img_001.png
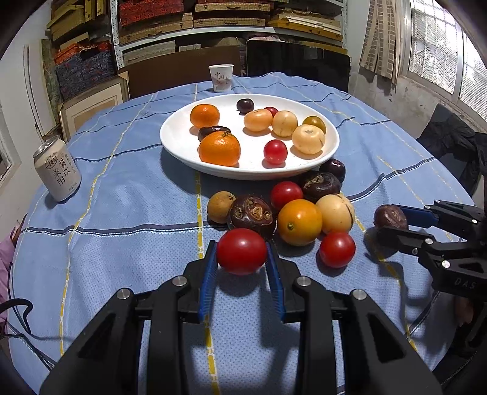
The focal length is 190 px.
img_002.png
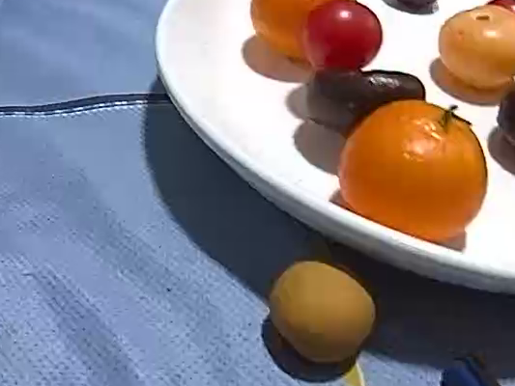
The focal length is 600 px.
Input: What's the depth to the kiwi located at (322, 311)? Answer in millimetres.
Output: 151 millimeters
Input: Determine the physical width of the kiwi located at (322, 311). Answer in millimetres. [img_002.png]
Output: 30 millimeters
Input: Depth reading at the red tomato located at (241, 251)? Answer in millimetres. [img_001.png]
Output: 104 millimeters
